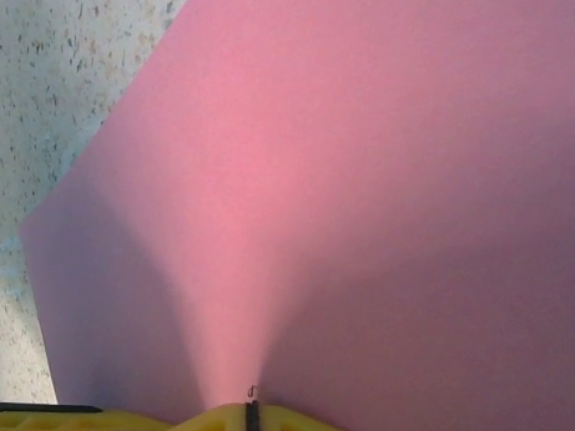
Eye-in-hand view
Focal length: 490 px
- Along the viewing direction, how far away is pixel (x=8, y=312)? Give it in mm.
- 227 millimeters
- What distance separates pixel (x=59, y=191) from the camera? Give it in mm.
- 152 millimeters
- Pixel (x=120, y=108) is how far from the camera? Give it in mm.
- 117 millimeters
